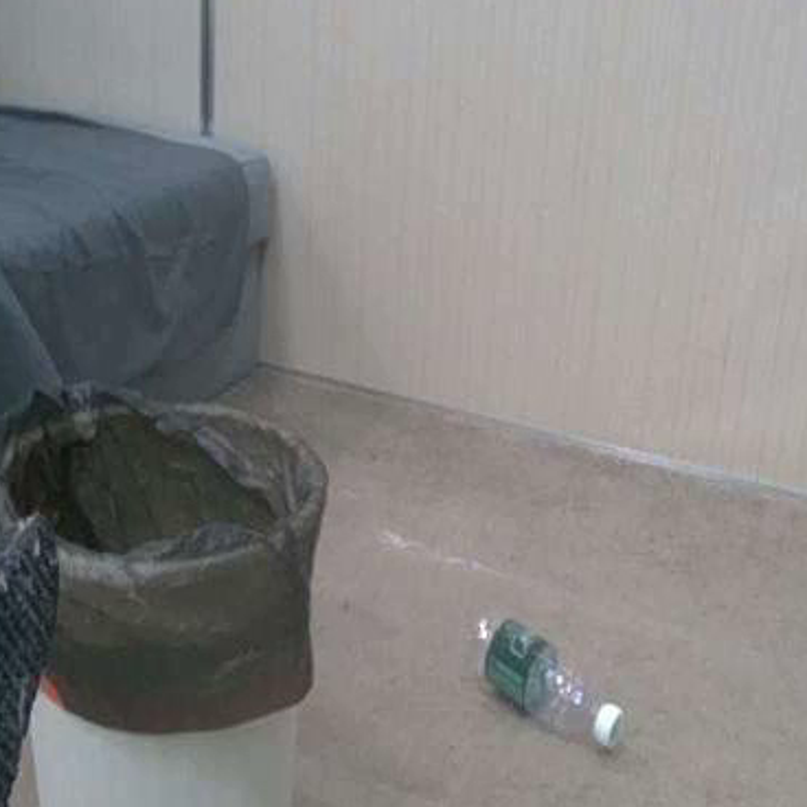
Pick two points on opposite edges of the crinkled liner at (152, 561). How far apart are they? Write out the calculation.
Real span ≈ 24.7 cm
Endpoints: (140, 731), (164, 403)
Span in the image = √((164 - 140)² + (731 - 403)²) = 329 px
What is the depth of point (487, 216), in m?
1.669
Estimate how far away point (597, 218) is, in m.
1.611
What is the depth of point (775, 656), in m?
1.249
